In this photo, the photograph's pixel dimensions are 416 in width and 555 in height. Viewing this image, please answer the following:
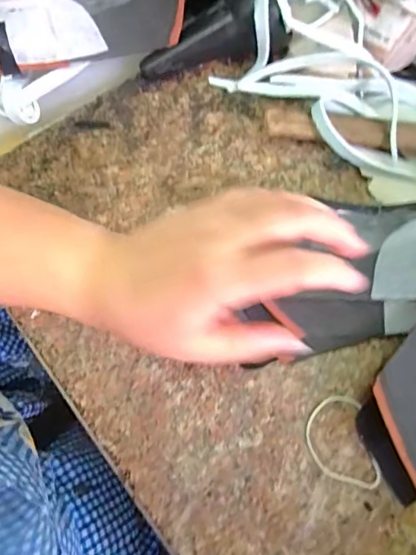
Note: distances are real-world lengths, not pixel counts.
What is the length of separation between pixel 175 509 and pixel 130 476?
0.035 m

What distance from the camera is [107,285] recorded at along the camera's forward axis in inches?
9.22

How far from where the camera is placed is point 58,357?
1.105 ft

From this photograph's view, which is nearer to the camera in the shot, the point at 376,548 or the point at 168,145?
the point at 376,548

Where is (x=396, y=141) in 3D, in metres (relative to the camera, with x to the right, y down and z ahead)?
(0.164, -0.118, 0.384)

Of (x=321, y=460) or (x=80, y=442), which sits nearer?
(x=321, y=460)

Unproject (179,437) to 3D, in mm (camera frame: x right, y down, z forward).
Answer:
(-19, 106, 324)

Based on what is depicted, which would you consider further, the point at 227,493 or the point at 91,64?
the point at 91,64

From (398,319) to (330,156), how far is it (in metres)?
0.147

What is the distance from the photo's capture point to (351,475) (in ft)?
1.043

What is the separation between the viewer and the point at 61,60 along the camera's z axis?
38.0cm

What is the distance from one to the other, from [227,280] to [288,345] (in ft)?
0.196

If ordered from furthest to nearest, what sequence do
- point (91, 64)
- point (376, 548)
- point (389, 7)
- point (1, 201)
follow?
point (91, 64), point (389, 7), point (376, 548), point (1, 201)

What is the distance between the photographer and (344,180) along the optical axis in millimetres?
379

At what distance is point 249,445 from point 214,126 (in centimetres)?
25.3

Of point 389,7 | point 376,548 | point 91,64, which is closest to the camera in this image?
point 376,548

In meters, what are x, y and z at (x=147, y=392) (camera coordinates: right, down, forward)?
(-0.042, 0.078, 0.331)

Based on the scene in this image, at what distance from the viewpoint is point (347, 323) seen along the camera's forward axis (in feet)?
1.097

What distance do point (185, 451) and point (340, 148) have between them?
0.259m

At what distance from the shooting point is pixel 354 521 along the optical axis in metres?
0.311

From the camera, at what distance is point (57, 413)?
42.4cm

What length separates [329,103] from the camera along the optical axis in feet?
1.257

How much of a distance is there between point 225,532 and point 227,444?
50 millimetres
